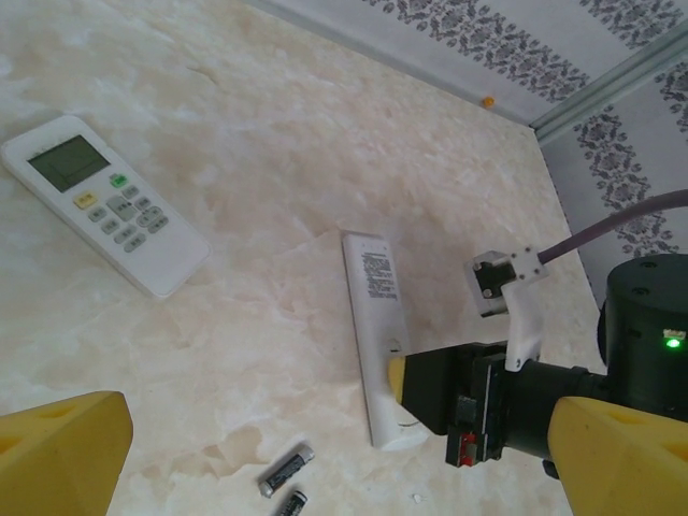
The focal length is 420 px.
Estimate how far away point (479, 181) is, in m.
0.576
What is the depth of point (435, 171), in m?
0.523
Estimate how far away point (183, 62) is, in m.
0.363
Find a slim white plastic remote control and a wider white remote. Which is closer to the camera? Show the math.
Slim white plastic remote control: at (373, 312), depth ≈ 35.8 cm
Wider white remote: at (103, 204), depth ≈ 26.8 cm
Depths: 26.8 < 35.8
Closer to the camera: wider white remote
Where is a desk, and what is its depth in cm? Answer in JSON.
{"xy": [269, 129], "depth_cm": 39.1}
